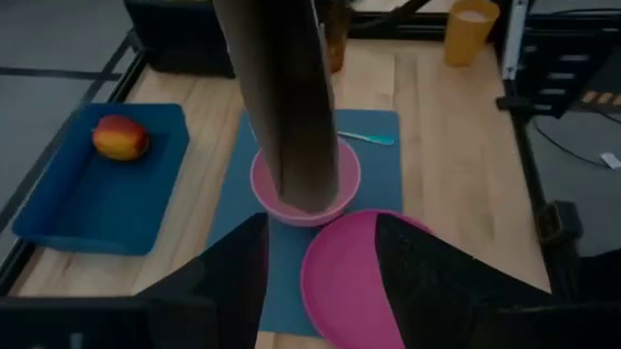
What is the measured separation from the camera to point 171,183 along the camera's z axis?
570 mm

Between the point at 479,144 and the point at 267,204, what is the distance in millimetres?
369

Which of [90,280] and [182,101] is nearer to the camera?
[90,280]

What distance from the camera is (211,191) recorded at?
0.576 meters

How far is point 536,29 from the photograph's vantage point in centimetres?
73.9

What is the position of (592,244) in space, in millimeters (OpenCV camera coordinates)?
(1090, 270, 1426)

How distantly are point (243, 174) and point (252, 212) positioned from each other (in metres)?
0.074

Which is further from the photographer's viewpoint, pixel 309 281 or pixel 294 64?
pixel 309 281

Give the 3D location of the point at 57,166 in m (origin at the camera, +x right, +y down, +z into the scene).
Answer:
(-0.404, -0.012, 0.550)

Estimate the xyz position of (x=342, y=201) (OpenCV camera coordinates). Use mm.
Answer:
(42, 36, 487)

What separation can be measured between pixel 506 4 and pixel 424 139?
1.063ft

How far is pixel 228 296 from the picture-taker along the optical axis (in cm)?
6.2

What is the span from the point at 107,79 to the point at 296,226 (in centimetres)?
217.9

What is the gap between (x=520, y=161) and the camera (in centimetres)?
58.4

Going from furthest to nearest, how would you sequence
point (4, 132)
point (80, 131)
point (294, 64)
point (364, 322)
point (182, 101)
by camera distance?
point (4, 132), point (182, 101), point (80, 131), point (364, 322), point (294, 64)

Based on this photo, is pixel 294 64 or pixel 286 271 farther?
pixel 286 271

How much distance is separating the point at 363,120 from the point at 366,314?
0.335 meters

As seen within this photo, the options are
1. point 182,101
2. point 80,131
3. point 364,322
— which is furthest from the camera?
point 182,101

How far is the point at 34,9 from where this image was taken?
2686 mm

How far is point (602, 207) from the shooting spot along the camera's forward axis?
1518 millimetres

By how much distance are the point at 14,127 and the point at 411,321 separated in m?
2.566

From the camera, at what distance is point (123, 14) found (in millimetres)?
2581

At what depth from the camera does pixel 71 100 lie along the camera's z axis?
2.083m
